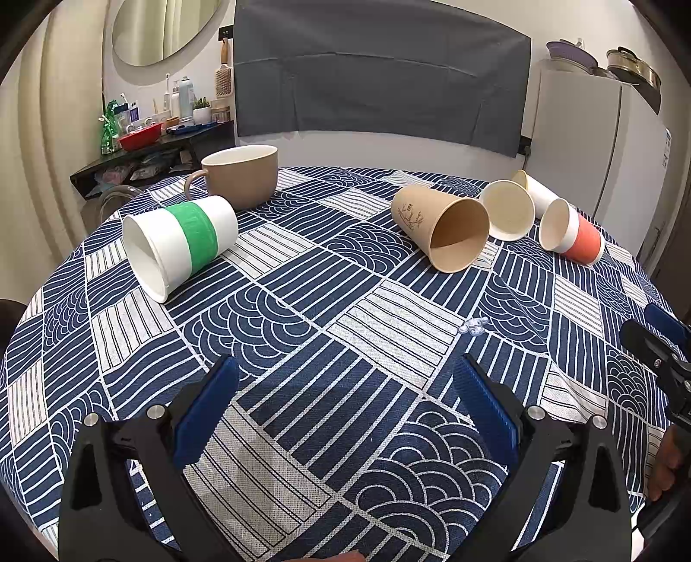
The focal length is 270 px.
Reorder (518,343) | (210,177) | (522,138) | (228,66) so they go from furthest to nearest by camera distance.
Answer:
(522,138) → (228,66) → (210,177) → (518,343)

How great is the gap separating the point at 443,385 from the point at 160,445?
0.144 meters

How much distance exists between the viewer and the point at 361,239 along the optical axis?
0.263 m

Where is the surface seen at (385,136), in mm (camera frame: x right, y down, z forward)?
(150, -537, 874)

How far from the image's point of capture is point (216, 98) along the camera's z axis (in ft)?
2.410

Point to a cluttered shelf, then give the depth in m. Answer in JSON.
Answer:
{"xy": [151, 138], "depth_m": 0.609}

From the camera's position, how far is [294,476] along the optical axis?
9.9 centimetres

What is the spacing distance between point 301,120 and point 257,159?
71.9 cm

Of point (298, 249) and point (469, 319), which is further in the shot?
point (298, 249)

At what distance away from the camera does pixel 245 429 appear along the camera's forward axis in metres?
0.115

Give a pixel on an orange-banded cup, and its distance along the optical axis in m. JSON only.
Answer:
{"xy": [570, 236], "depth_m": 0.234}

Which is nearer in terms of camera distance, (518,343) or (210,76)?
(518,343)

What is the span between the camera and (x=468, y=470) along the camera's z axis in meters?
0.100

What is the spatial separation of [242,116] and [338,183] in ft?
2.379

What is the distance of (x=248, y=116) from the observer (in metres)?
0.807

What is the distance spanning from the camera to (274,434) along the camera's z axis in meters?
0.116

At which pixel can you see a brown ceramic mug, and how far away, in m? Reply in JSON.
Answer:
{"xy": [242, 173], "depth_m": 0.267}

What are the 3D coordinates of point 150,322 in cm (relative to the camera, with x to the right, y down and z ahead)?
(-14.7, 3.1, 16.1)

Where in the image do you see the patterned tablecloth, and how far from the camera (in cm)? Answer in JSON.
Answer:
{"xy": [346, 303], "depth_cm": 19.2}

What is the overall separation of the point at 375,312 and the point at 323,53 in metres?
0.943

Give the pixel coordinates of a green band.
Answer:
(198, 234)

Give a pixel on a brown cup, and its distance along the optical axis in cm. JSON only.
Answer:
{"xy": [445, 229], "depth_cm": 25.5}

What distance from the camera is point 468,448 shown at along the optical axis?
110mm
